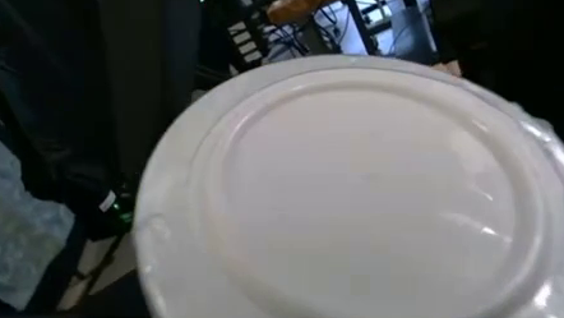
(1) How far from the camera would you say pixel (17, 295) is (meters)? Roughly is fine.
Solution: The depth at pixel (17, 295) is 2.0 m.
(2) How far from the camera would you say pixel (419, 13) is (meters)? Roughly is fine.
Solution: The depth at pixel (419, 13) is 2.5 m.
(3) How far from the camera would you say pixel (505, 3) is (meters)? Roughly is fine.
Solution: The depth at pixel (505, 3) is 0.1 m.
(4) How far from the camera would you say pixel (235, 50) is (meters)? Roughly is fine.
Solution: The depth at pixel (235, 50) is 1.7 m.
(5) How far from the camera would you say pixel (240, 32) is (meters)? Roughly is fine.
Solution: The depth at pixel (240, 32) is 1.6 m.
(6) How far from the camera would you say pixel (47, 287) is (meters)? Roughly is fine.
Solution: The depth at pixel (47, 287) is 2.2 m.
